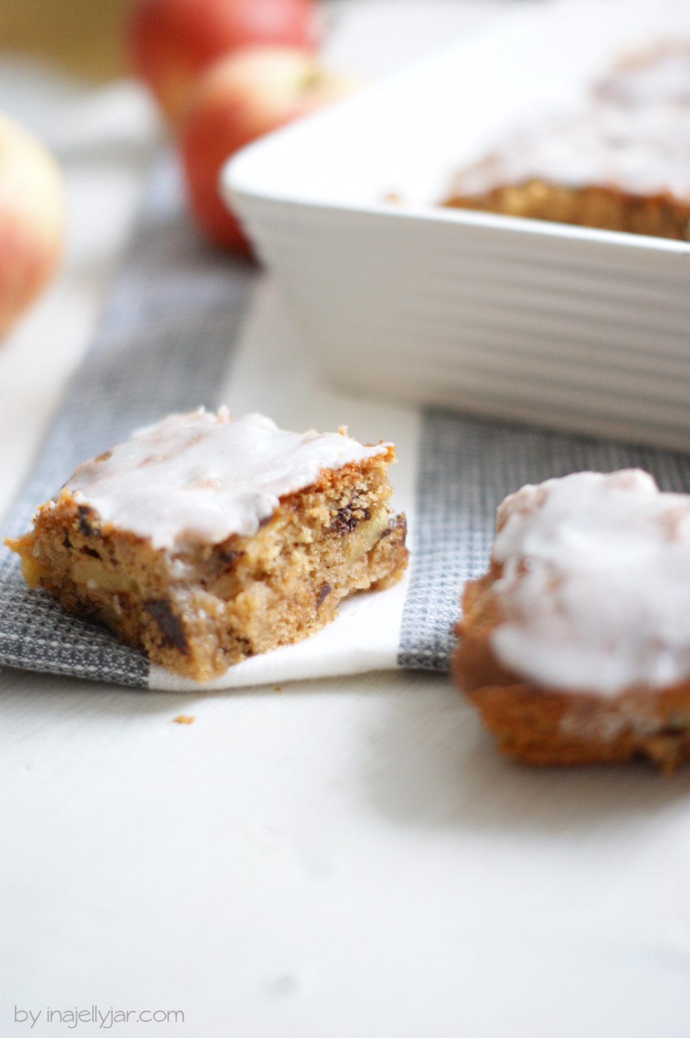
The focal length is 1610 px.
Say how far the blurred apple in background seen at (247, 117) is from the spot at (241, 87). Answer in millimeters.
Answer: 14mm
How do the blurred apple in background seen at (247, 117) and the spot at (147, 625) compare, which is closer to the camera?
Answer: The spot at (147, 625)
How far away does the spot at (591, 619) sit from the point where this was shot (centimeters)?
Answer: 31.2cm
